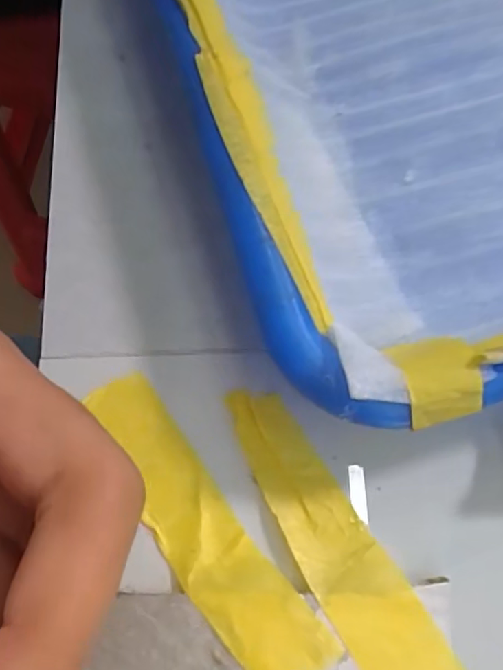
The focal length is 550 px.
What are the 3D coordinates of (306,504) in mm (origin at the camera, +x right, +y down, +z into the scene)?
(14, 43, 132)

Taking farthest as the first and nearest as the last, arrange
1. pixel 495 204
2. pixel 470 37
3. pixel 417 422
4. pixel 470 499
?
pixel 470 37 → pixel 495 204 → pixel 470 499 → pixel 417 422

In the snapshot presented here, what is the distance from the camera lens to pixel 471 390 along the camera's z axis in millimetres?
113

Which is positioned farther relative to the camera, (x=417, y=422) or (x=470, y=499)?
(x=470, y=499)

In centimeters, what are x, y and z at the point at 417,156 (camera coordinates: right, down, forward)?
(4.7, -4.8, 16.7)

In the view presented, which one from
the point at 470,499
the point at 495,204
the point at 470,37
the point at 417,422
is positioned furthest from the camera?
the point at 470,37

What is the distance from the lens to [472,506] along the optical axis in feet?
0.435

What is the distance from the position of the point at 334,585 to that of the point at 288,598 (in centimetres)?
1.1

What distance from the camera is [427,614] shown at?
119 millimetres

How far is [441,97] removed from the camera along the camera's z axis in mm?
175

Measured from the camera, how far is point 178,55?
0.498ft

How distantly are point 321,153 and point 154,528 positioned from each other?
11.3 centimetres

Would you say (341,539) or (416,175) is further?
(416,175)

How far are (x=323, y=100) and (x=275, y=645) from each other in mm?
150

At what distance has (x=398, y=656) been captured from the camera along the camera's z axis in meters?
0.116

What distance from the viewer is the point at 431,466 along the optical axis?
13.6 centimetres

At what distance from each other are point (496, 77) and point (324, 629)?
0.537ft

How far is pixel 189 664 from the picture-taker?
11.4 cm

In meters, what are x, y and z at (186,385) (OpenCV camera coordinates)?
(-0.017, 0.015, 0.144)

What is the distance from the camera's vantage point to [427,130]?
17.0cm

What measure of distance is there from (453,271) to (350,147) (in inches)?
1.84

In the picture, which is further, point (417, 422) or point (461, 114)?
point (461, 114)

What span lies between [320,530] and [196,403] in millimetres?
45
